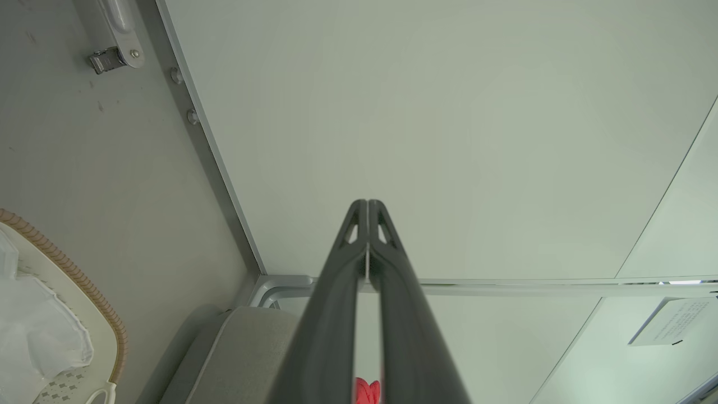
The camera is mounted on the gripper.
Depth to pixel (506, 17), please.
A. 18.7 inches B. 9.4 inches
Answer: A
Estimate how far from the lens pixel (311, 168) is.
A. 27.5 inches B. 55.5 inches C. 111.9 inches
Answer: A
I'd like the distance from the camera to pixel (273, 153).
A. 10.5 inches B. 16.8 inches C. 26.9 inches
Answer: C
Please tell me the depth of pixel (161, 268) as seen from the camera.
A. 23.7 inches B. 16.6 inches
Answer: A
